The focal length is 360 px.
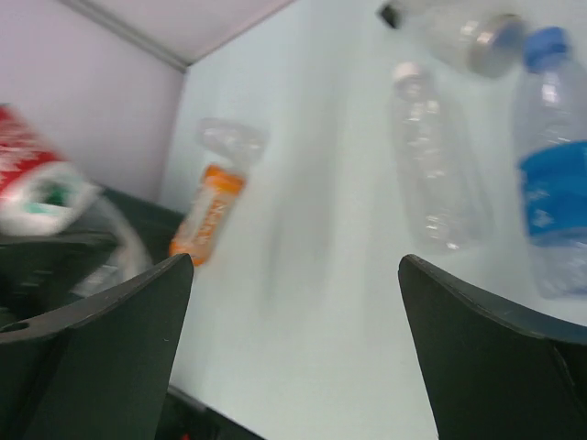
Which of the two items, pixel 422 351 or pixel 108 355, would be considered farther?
pixel 422 351

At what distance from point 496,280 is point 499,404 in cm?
27.6

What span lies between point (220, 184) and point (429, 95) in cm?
33.2

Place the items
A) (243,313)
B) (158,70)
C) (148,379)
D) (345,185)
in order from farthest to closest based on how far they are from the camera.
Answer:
(158,70)
(243,313)
(345,185)
(148,379)

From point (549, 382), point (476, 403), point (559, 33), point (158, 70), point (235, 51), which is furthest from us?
point (158, 70)

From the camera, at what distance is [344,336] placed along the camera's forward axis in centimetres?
41.0

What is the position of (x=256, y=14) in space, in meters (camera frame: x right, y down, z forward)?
(-0.084, -0.422, 0.720)

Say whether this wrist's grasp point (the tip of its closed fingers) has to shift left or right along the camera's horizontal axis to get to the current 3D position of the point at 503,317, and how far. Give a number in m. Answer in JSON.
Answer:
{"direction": "right", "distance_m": 0.049}

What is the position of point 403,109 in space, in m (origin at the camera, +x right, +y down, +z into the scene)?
(0.126, -0.135, 0.428)

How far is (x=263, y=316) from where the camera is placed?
0.507 m

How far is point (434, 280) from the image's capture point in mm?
114

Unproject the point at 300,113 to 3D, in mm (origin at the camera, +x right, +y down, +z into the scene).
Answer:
(4, -170, 558)

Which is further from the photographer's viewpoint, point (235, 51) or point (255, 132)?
point (235, 51)

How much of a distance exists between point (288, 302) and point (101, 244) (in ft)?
0.907

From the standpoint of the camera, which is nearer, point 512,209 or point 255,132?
point 512,209

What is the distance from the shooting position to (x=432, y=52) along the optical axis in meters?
0.416

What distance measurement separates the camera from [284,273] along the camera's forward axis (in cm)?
49.9

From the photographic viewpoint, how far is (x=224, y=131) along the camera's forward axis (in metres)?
0.592

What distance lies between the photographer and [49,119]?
0.721m

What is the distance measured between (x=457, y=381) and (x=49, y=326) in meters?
0.102

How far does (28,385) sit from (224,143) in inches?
21.30

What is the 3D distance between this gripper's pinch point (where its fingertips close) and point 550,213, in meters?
0.208

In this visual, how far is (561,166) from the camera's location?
252 mm

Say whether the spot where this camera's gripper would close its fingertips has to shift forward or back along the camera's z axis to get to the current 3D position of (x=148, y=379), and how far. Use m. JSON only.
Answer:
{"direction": "back", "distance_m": 0.041}

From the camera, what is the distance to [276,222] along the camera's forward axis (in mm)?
535

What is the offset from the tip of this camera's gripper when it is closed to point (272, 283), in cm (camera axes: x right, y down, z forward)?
(-3.4, 7.0, 36.1)

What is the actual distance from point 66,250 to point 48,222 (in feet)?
0.148
